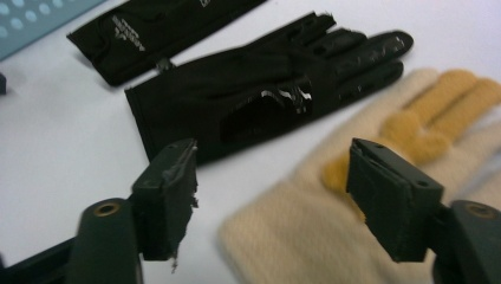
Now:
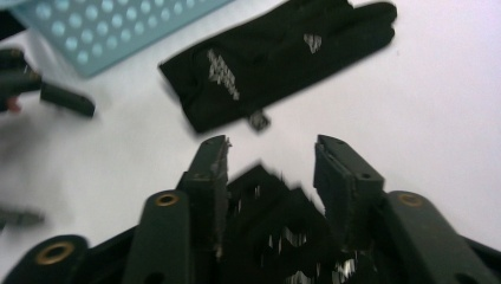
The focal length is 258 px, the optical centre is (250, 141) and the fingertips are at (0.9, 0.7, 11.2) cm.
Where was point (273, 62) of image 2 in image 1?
[171, 18]
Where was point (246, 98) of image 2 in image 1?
[152, 50]
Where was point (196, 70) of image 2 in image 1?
[103, 32]
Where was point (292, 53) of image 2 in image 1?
[187, 9]
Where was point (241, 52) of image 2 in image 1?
[142, 13]
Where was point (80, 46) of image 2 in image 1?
out of view
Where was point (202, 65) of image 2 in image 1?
[108, 28]
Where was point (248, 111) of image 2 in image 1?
[155, 60]
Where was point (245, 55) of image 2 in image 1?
[145, 15]
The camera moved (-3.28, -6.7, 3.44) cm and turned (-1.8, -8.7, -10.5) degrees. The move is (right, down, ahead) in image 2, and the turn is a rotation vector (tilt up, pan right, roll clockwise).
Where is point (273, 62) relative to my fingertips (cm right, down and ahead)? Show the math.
Match in image 1: (171, 18)
Lens distortion: small
With the camera's turn undone = (171, 18) rotated by (1.8, 8.7, 10.5) degrees = (235, 3)
Parallax in y = 3 − 62 = -59 px
Pixels from centre = 3 − 141 = -138 px
Depth = (focal length × move down − pixels from centre × move ahead) ÷ parallax = (258 × (-6.7) − (-138) × 3.44) ÷ (-59) = (-1728.6 − (-474.72)) ÷ (-59) = -1253.88 ÷ (-59) = 21.3 cm
Right of the camera = (x − centre x) × depth ÷ focal length = (273 − 250) × 21.3 ÷ 258 = 1.9 cm
Down from the camera = (y − centre y) × depth ÷ focal length = (62 − 141) × 21.3 ÷ 258 = -6.5 cm
Offset = (right, down, depth) − fingertips = (1.9, -6.5, 21.3) − (0.9, 0.7, 11.2) = (1.0, -7.2, 10.1) cm
Between the fingers? no
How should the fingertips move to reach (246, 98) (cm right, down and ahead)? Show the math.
Match in image 1: (152, 50)
Lens distortion: small
With the camera's turn undone = (152, 50) rotated by (1.8, 8.7, 10.5) degrees = (212, 32)
Parallax in y = 32 − 98 = -66 px
Pixels from centre = 32 − 141 = -109 px
Depth = (focal length × move down − pixels from centre × move ahead) ÷ parallax = (258 × (-6.7) − (-109) × 3.44) ÷ (-66) = (-1728.6 − (-374.96)) ÷ (-66) = -1353.64 ÷ (-66) = 20.5 cm
Right of the camera = (x − centre x) × depth ÷ focal length = (246 − 250) × 20.5 ÷ 258 = -0.3 cm
Down from the camera = (y − centre y) × depth ÷ focal length = (98 − 141) × 20.5 ÷ 258 = -3.4 cm
Offset = (right, down, depth) − fingertips = (-0.3, -3.4, 20.5) − (0.9, 0.7, 11.2) = (-1.2, -4.1, 9.3) cm
Between the fingers? no
